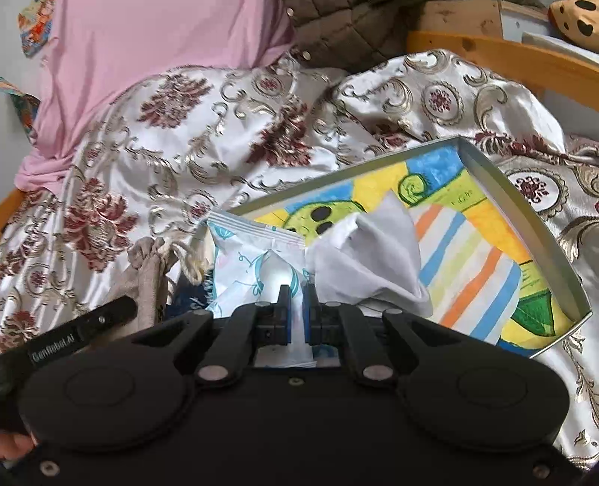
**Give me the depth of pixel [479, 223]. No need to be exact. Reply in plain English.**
Pixel [479, 223] lies at roughly 21 centimetres from the camera.

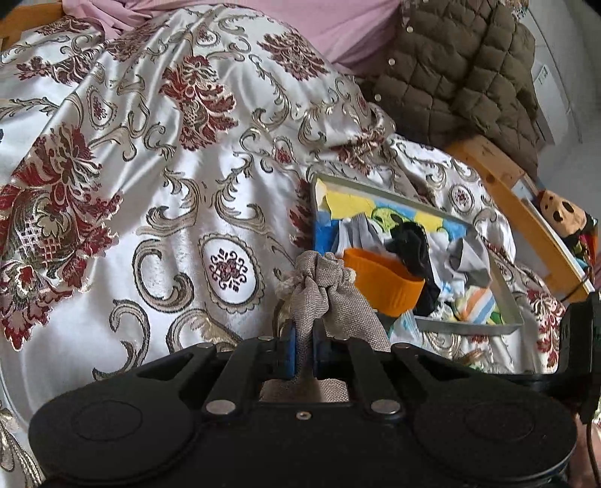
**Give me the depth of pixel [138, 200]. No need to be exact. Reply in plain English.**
Pixel [138, 200] lies at roughly 23 centimetres from the camera.

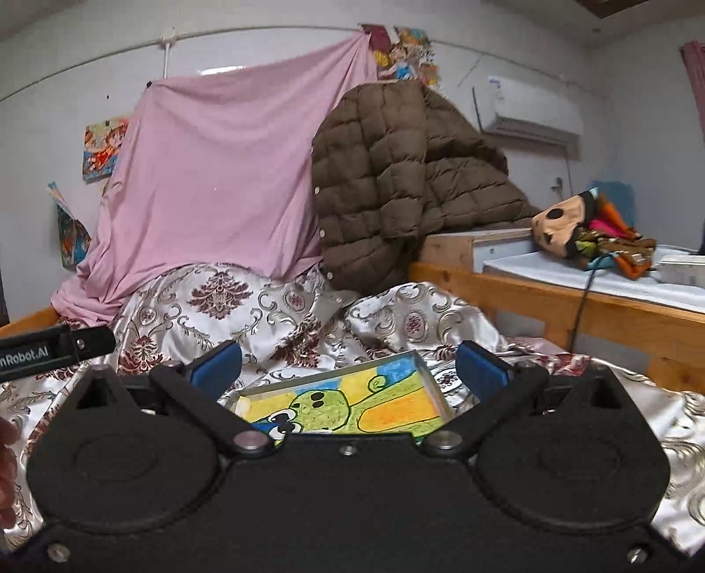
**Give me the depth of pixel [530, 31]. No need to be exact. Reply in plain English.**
Pixel [530, 31] lies at roughly 169 centimetres from the camera.

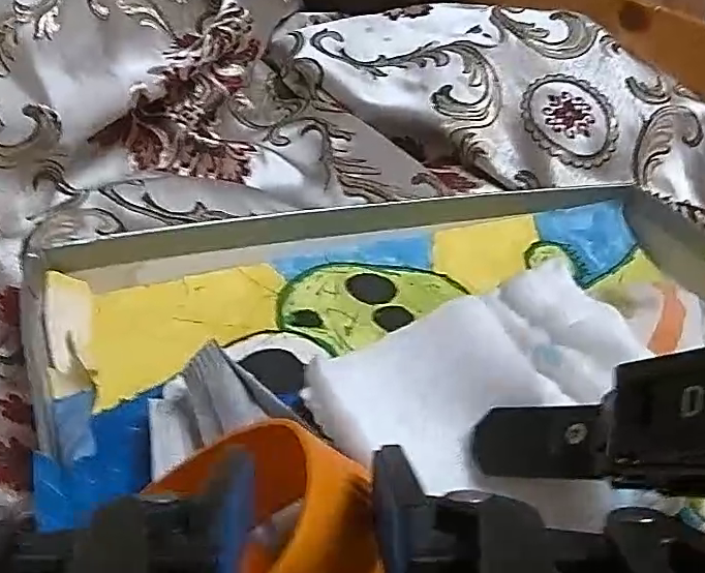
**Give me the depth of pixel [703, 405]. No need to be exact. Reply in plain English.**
Pixel [703, 405] lies at roughly 13 centimetres from the camera.

